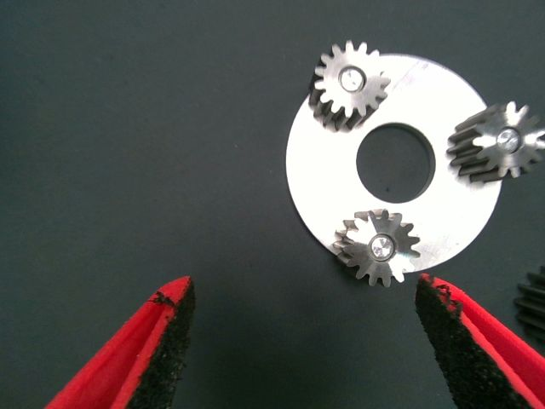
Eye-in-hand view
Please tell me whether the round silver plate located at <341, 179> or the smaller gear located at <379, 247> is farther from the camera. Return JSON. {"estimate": "round silver plate"}
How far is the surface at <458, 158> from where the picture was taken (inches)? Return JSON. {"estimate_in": 7.6}
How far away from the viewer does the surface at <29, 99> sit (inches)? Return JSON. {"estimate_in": 7.8}
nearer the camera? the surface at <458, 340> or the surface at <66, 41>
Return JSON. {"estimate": "surface at <458, 340>"}
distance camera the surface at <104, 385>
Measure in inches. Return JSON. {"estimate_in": 2.4}
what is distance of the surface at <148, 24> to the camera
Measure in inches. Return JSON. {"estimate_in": 8.1}
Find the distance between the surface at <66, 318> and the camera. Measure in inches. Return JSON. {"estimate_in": 7.6}
